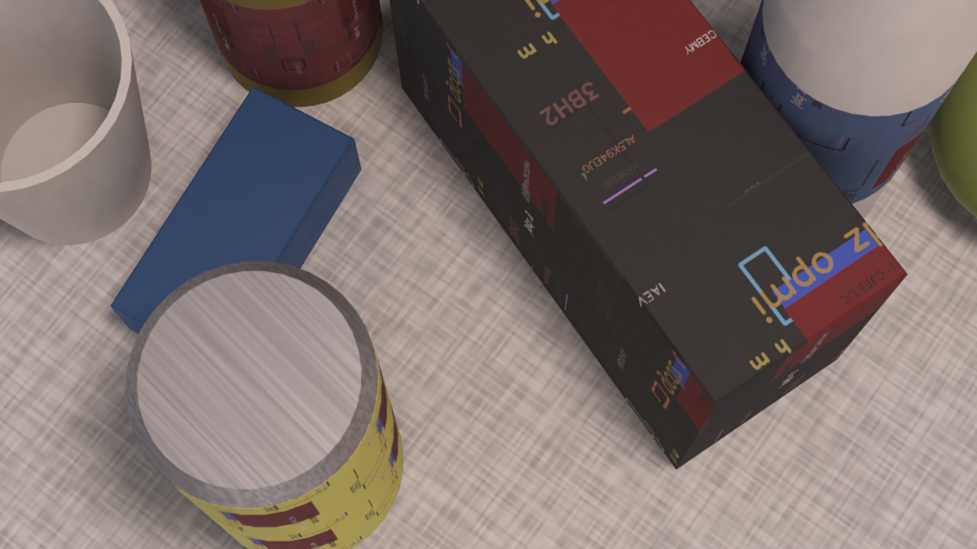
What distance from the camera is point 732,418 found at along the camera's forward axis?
1.601ft

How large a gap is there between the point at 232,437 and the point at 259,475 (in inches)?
0.48

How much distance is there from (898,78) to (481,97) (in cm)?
12.1

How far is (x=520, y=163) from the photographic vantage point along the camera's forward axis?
467 millimetres

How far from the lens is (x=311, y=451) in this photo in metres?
0.400

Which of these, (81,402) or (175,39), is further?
(175,39)

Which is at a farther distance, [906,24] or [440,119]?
[440,119]

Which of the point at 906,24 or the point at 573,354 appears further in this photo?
the point at 573,354

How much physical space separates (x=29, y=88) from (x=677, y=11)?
0.752ft

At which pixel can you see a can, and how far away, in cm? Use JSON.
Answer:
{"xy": [267, 407], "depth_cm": 40.3}

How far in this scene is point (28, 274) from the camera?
0.543m

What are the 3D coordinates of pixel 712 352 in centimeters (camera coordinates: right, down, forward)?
(6.1, 2.1, 43.2)

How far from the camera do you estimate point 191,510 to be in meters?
0.518

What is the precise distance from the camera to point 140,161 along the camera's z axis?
20.61 inches

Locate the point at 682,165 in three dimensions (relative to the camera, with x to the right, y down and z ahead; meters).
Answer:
(0.055, -0.031, 0.448)

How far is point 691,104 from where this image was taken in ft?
1.488

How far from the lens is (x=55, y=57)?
20.92 inches

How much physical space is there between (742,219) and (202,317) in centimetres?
15.2
